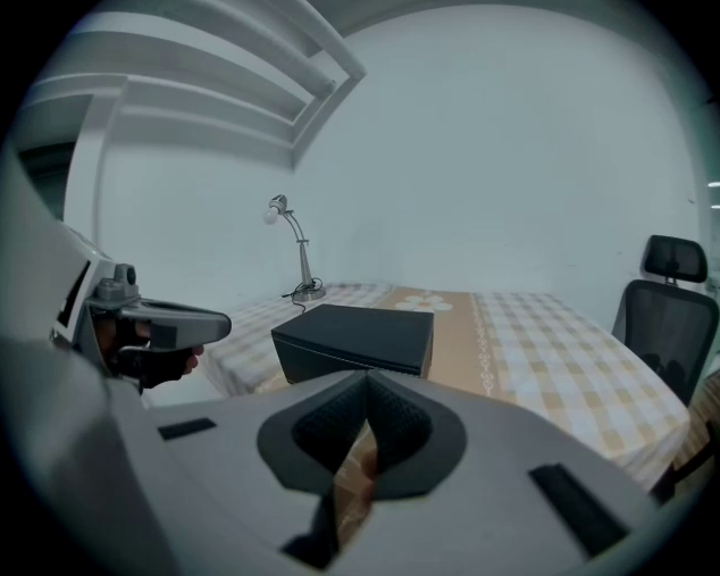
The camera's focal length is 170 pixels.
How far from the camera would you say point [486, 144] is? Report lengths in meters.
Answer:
Approximately 0.420 m.
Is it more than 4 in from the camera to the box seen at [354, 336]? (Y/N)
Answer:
Y.
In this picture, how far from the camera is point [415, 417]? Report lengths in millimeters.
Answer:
Approximately 58 mm.
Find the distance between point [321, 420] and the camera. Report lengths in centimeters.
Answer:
Approximately 6.1 cm.
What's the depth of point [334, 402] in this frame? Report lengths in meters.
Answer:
Approximately 0.069 m.
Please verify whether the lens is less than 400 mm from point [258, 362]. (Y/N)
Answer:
Y.
